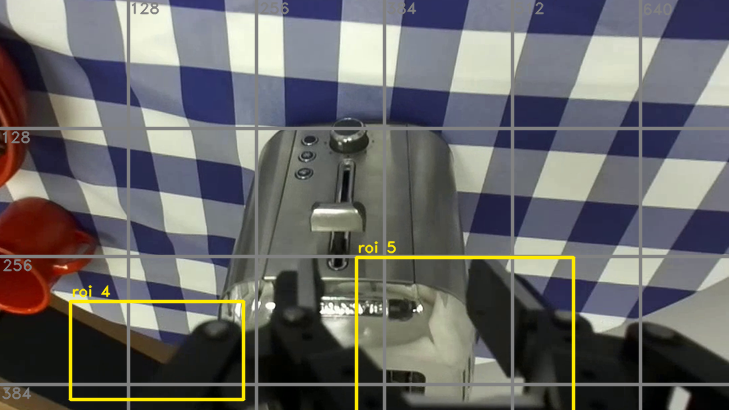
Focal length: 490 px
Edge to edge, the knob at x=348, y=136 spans 1.0 inches.
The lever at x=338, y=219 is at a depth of 10.1 inches.
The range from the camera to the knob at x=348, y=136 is 12.5 inches.
